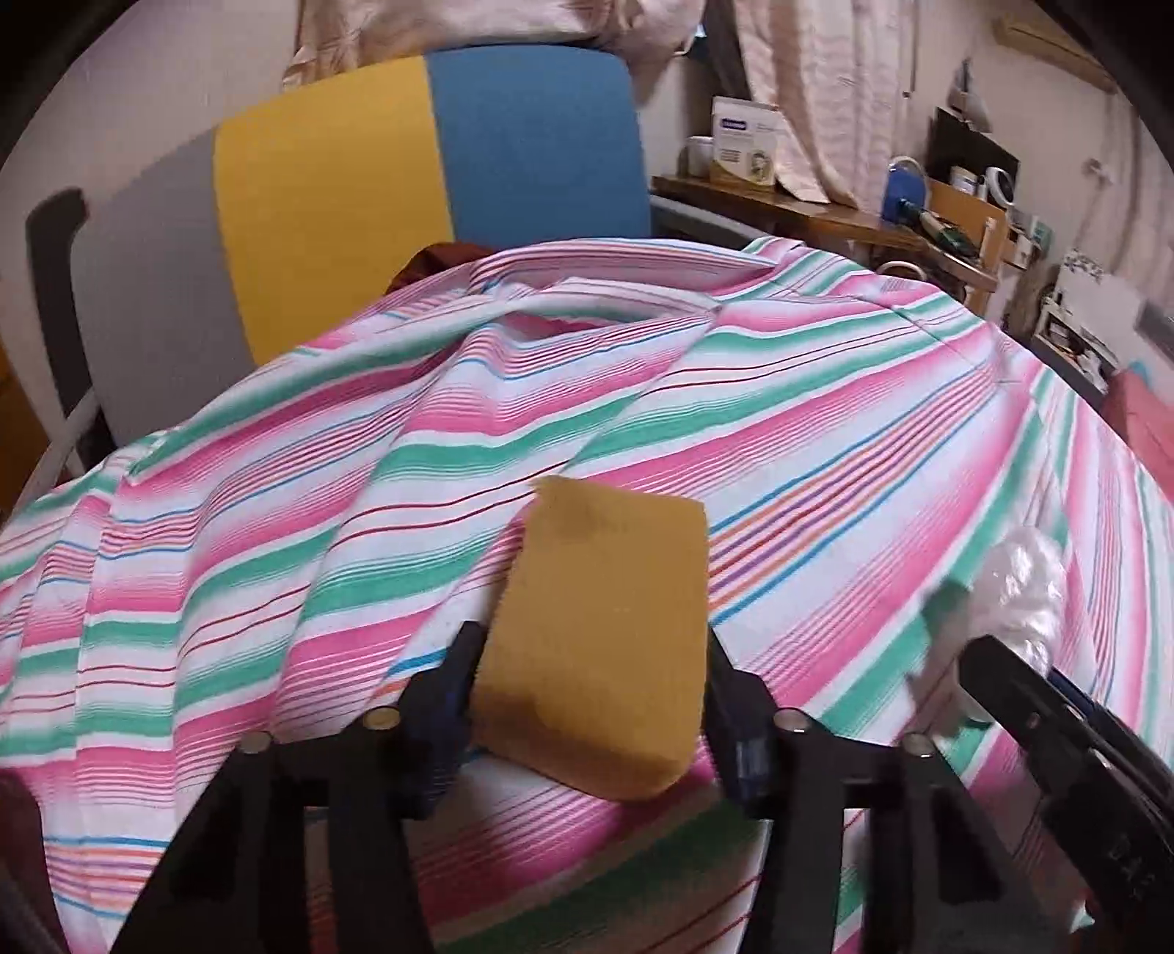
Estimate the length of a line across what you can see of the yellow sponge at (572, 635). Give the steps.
Actual size ≈ 4.8 cm
Opposite edges: (491, 620), (706, 660)
Apparent size = √((706 − 491)² + (660 − 620)²) = 219 px
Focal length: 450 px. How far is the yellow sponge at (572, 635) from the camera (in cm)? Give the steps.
Depth = focal length × actual size ÷ apparent size = 450 × 4.8 ÷ 219 = 9.9 cm
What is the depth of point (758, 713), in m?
0.08
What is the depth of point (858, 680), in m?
0.12
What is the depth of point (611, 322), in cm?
28.9
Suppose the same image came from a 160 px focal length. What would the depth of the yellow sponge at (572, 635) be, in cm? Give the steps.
Depth = focal length × actual size ÷ apparent size = 160 × 4.8 ÷ 219 = 3.5 cm
